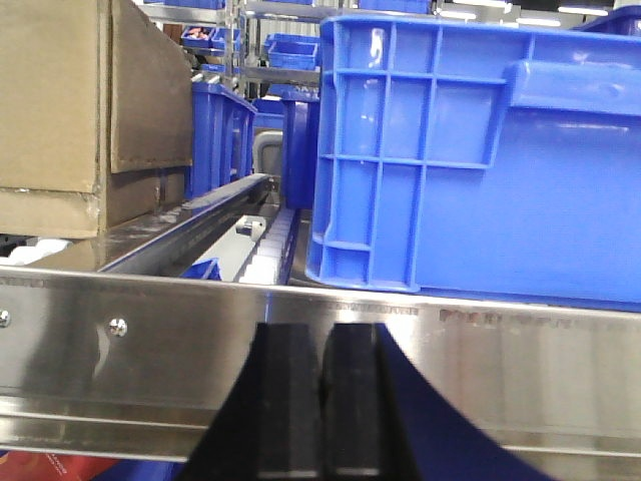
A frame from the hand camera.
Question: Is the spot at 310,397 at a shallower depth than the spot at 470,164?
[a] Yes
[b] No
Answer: a

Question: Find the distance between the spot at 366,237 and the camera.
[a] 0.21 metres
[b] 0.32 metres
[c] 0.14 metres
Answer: b

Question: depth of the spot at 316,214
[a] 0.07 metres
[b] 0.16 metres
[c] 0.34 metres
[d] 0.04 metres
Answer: c

